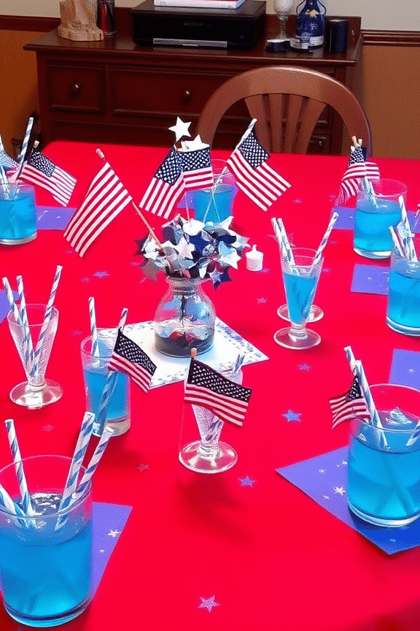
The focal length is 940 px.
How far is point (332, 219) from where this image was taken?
1.56 meters

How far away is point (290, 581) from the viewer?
101 centimetres

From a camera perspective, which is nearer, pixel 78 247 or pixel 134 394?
pixel 134 394

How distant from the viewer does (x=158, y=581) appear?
1.00 m

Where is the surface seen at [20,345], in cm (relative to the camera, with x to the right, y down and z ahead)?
(-26, 4, 129)

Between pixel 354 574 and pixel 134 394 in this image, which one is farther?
pixel 134 394

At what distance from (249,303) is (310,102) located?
3.27 ft

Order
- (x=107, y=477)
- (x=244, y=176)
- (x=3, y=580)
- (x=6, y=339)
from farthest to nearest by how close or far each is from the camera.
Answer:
(x=244, y=176), (x=6, y=339), (x=107, y=477), (x=3, y=580)

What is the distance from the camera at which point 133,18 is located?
3.30 meters

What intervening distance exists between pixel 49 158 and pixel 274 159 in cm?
55

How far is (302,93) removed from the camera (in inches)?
94.8

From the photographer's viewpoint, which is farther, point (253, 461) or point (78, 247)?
point (78, 247)

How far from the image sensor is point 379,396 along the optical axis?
1.21 m

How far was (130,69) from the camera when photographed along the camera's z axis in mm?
3285

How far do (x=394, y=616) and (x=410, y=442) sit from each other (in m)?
0.18

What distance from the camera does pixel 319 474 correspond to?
116 centimetres

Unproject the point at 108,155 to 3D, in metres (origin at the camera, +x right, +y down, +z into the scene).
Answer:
(-0.25, -0.39, 2.27)

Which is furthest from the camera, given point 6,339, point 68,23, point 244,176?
point 68,23

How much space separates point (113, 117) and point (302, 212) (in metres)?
1.61

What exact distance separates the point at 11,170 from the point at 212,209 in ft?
1.37

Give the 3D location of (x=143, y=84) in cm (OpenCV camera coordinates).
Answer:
(-24, -83, 331)

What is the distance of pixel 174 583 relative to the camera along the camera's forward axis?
999 millimetres

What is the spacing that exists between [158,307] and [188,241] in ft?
0.43
